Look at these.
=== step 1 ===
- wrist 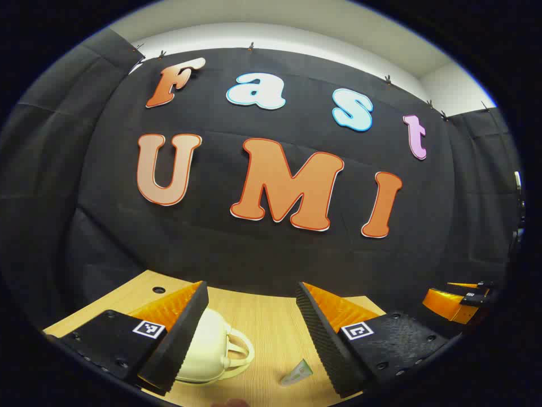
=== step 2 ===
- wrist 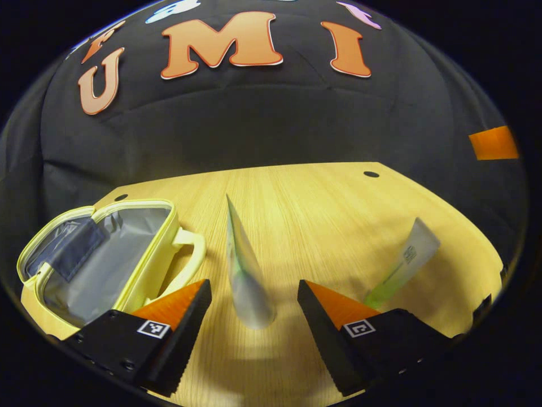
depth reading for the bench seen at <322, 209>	35.6cm
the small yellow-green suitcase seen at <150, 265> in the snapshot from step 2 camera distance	16.8cm
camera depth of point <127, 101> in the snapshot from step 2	39.1cm
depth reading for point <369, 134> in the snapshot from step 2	58.8cm
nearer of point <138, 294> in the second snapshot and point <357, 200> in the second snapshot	Point <138, 294> in the second snapshot
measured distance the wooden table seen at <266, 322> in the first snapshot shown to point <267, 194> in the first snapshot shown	58.8cm
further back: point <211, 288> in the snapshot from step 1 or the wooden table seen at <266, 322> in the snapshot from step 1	Point <211, 288> in the snapshot from step 1
